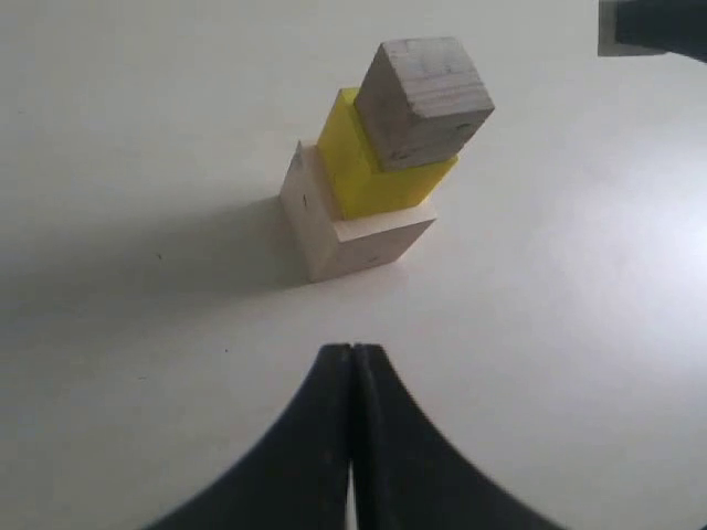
[request] If the picture were mirrored top-to-bottom, would the grainy wooden cube located at [423, 102] then sit nearer the top edge than the yellow cube located at [367, 190]?
a. yes b. no
[reply] b
[request] Scanning this photo from top to bottom, which do you reach first, the grainy wooden cube located at [423, 102] or the smallest pale cube located at [337, 245]?
a. the grainy wooden cube b. the smallest pale cube
[reply] a
